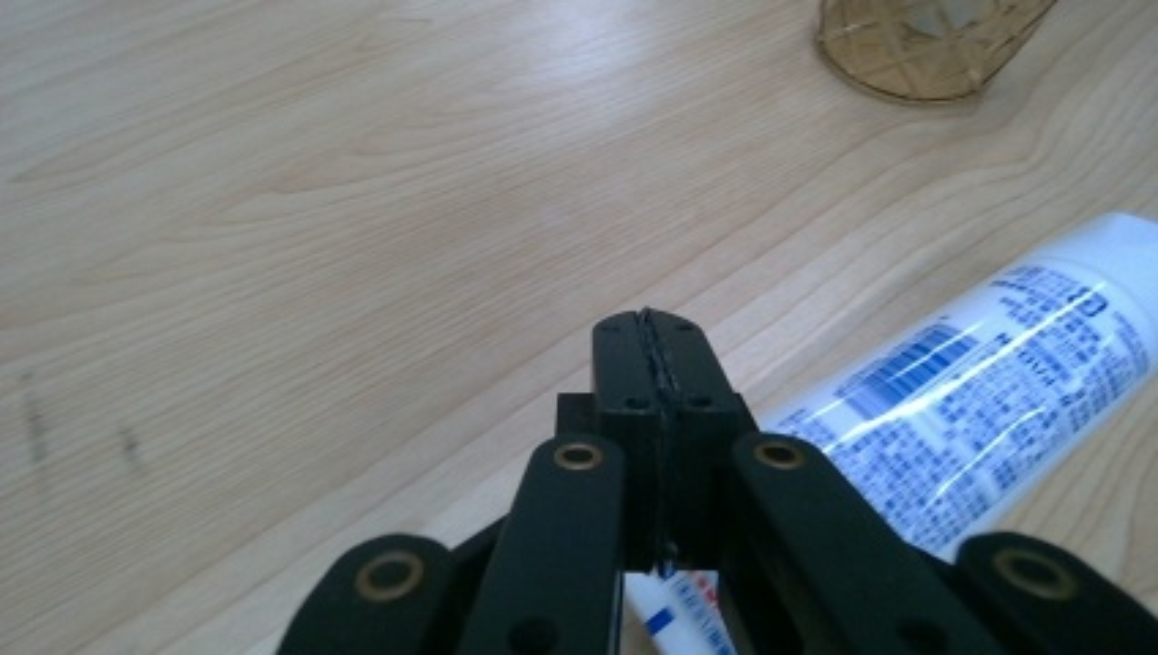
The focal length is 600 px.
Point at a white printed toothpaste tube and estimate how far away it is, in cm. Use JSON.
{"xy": [962, 410], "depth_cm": 12.7}
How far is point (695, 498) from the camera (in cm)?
7.9
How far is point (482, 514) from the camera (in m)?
0.148
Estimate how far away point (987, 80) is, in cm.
21.1
